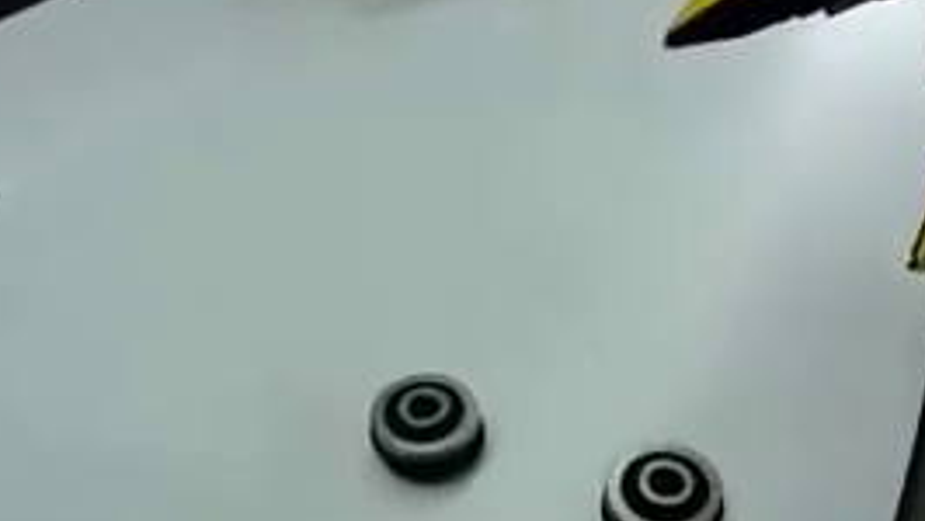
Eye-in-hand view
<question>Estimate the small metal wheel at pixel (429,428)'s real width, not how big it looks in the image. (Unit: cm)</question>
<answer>Roughly 4.3 centimeters</answer>
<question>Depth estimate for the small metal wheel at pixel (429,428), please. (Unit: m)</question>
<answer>Roughly 0.265 meters</answer>
